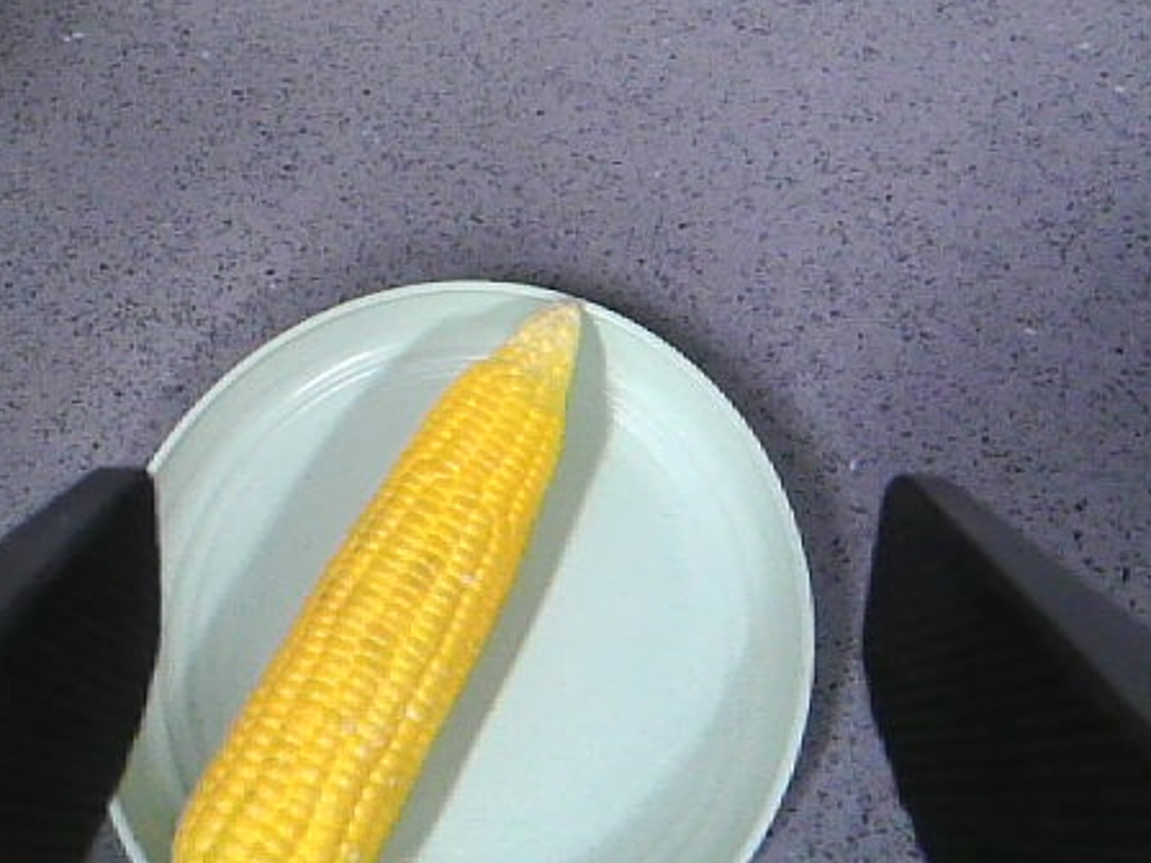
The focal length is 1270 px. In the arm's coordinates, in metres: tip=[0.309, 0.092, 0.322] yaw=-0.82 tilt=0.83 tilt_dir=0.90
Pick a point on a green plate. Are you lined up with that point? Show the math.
Green plate: pixel (612, 761)
Going straight down, the gripper lands at: (645, 762)
Gap right in the picture ~ -0.008 m
Gap up in the picture ~ 0.000 m
Picture right, in the arm's axes = (cos(yaw), sin(yaw)) = (cos(-0.82), sin(-0.82)) = (0.682, -0.731)
Picture up, in the arm's axes = (-sin(yaw), cos(yaw)) = (0.731, 0.682)
Move = gap right * picture right + gap up * picture up = -0.008 * (0.682, -0.731) + 0.000 * (0.731, 0.682) = (-0.005, 0.006) m
Goal = tip + move = (0.309, 0.092) + (-0.005, 0.006) = (0.304, 0.098) m
Length of the move = sqrt((-0.005)**2 + 0.006**2) = 0.008 m
Lined up (within 0.02 m)? 0.008 < 0.02, so yes
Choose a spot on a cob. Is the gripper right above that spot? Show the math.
Cob: pixel (299, 800)
Going straight down, the gripper lands at: (645, 762)
Gap right in the picture ~ -0.080 m
Gap up in the picture ~ -0.012 m
Picture right, in the arm's axes = (cos(yaw), sin(yaw)) = (cos(-0.82), sin(-0.82)) = (0.682, -0.731)
Picture up, in the arm's axes = (-sin(yaw), cos(yaw)) = (0.731, 0.682)
Move = gap right * picture right + gap up * picture up = -0.080 * (0.682, -0.731) + (-0.012) * (0.731, 0.682) = (-0.063, 0.050) m
Goal = tip + move = (0.309, 0.092) + (-0.063, 0.050) = (0.246, 0.142) m
Length of the move = sqrt((-0.063)**2 + 0.050**2) = 0.080 m
Lined up (within 0.02 m)? 0.080 >= 0.02, so no
